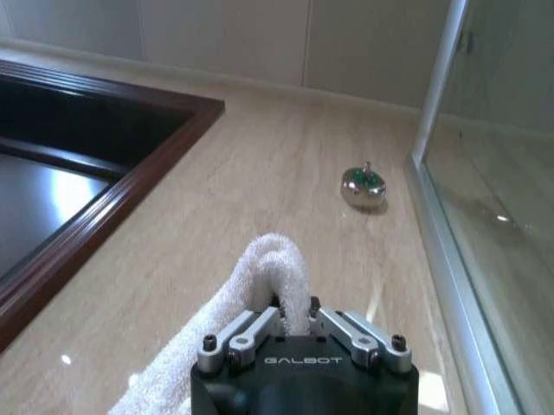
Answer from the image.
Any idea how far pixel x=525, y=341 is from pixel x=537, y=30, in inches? 12.9in
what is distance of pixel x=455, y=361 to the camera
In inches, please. 13.2in
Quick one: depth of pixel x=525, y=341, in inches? 12.4in
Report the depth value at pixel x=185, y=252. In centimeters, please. 43.3cm
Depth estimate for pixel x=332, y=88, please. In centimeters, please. 97.7cm
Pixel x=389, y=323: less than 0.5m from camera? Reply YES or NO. YES
